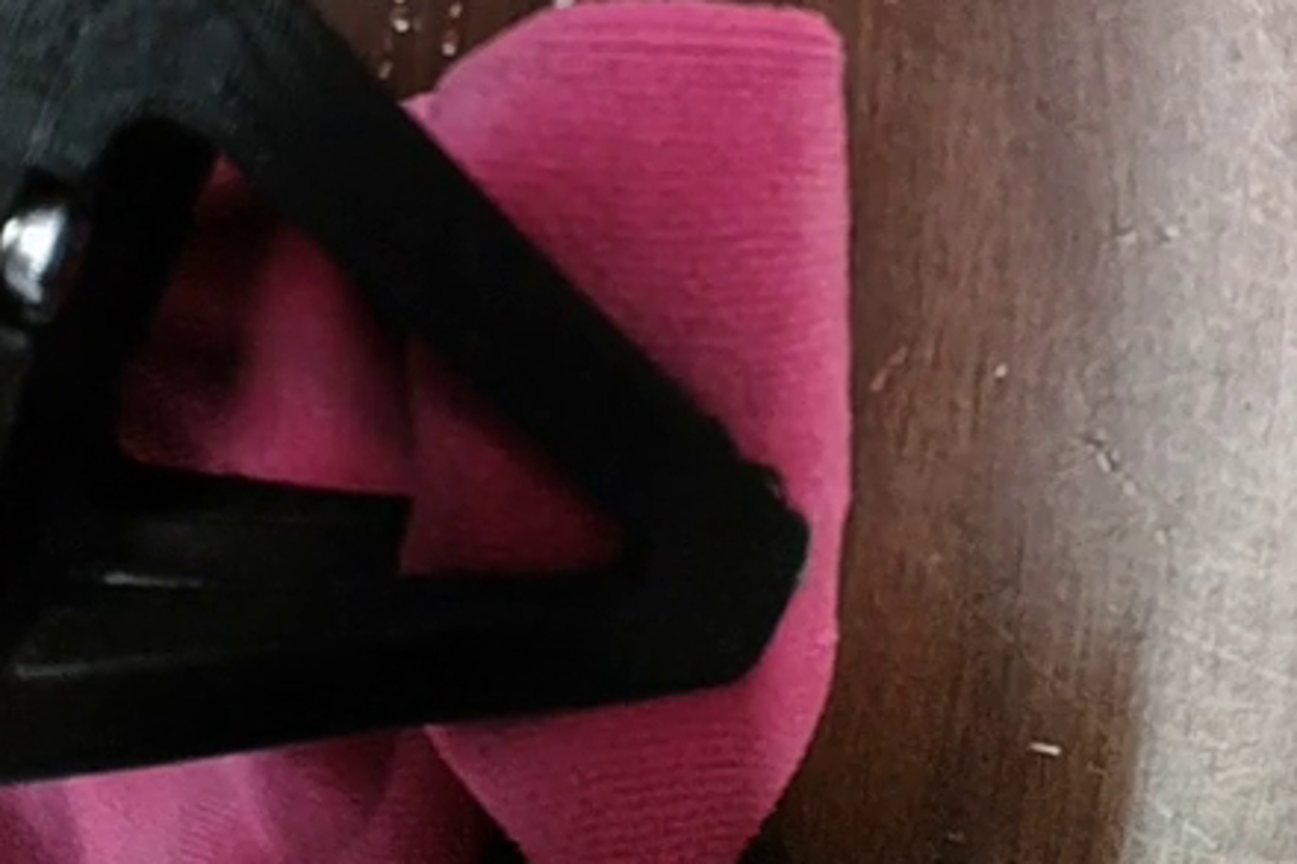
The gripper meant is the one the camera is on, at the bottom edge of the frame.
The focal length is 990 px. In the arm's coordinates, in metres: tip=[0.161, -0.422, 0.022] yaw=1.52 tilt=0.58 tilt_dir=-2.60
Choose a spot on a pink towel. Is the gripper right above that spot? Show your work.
Pink towel: pixel (655, 137)
Where the gripper would land: (636, 827)
Offset right in the picture ≈ 0.006 m
Offset up in the picture ≈ 0.067 m
Picture right, in the arm's axes = (cos(yaw), sin(yaw)) = (cos(1.52), sin(1.52)) = (0.051, 0.999)
Picture up, in the arm's axes = (-sin(yaw), cos(yaw)) = (-0.999, 0.051)
Move = offset right × picture right + offset up × picture up = 0.006 × (0.051, 0.999) + 0.067 × (-0.999, 0.051) = (-0.067, 0.009) m
New position = tip + move = (0.161, -0.422) + (-0.067, 0.009) = (0.094, -0.413) m
Distance to move = √((-0.067)² + 0.009²) = 0.068 m
Lined up (within 0.02 m)? 0.068 ≥ 0.02, so no
